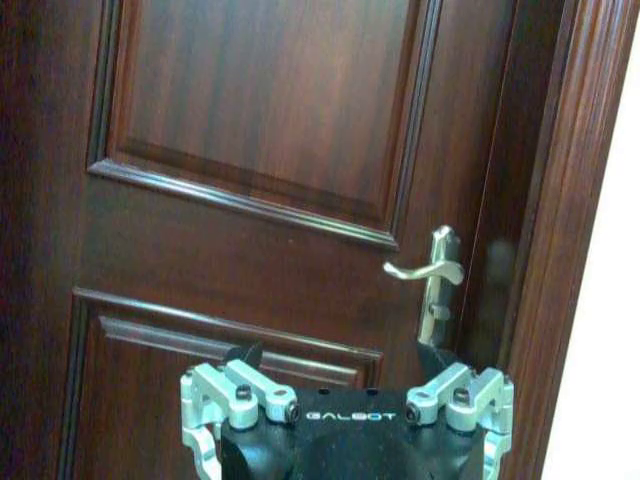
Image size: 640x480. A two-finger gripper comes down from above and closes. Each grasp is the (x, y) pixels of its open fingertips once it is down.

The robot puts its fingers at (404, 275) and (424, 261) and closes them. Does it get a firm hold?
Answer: No

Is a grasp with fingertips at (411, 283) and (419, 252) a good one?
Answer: Yes

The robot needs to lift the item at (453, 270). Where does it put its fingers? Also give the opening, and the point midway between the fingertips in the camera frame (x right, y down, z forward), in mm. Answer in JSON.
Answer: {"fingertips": [[415, 283], [417, 252]], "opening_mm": 35, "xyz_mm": [133, 27, 484]}

